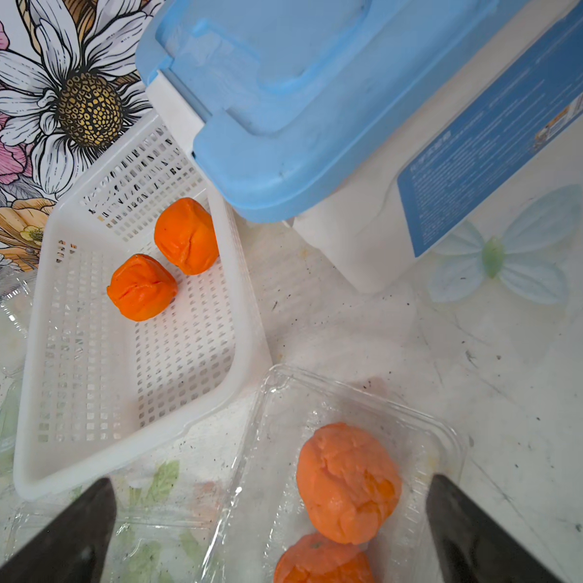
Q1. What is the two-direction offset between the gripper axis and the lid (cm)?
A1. Slide 1 cm right and 11 cm up.

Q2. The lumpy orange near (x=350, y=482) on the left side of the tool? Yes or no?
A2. no

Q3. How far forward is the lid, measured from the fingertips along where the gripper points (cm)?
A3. I'd say 11 cm.

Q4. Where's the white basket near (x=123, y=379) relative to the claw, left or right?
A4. Looks like left.

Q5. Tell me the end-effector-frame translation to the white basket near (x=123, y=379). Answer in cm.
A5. Move 18 cm left, 17 cm down and 25 cm forward.

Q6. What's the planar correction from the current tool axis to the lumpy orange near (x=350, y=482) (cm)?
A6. The alignment correction needed for the lumpy orange near (x=350, y=482) in the gripper frame is 5 cm right and 9 cm down.

